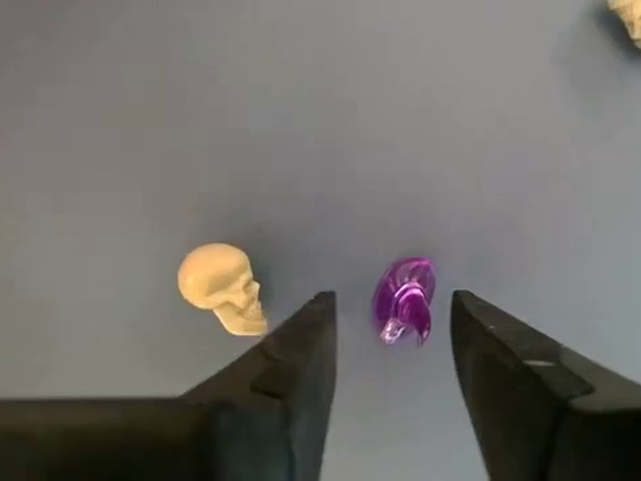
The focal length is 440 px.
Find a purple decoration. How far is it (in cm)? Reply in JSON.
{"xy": [405, 299], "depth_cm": 11.0}
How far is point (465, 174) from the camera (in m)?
0.111
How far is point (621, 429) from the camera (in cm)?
5.1
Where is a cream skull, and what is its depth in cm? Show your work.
Pixel: (222, 286)
Endpoints: (210, 243), (227, 330)
Size in pixels = √((227 − 210)² + (330 − 243)²) = 89 px
Physical size ≈ 2.1 cm
Depth = focal length × physical size / size in pixels = 440 × 2.1 / 89 = 10.4 cm
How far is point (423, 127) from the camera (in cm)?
10.8
